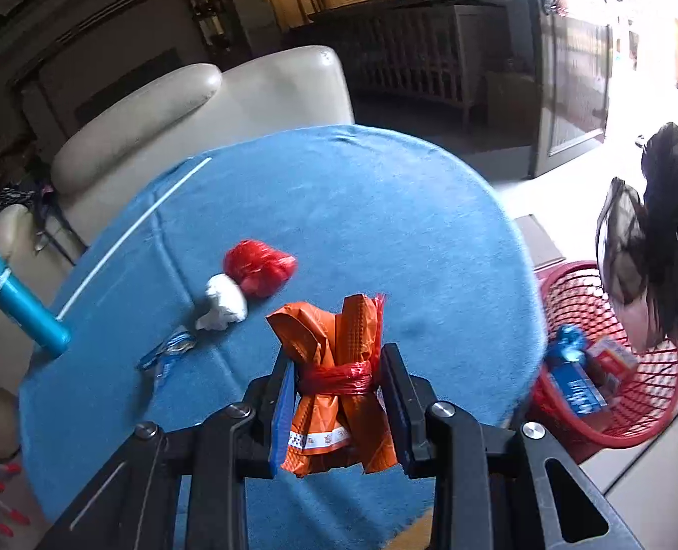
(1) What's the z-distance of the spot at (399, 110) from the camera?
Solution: About 77.6 inches.
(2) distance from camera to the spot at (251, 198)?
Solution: About 17.6 inches.
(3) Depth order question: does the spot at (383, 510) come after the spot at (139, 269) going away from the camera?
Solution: No.
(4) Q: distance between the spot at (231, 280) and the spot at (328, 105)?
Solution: About 26.9 inches.
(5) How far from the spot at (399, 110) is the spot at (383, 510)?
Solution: About 90.4 inches.
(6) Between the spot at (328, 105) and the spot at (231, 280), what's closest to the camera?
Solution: The spot at (231, 280).
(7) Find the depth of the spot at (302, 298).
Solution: About 11.6 inches.
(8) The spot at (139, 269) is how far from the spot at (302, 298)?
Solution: About 11.7 inches.
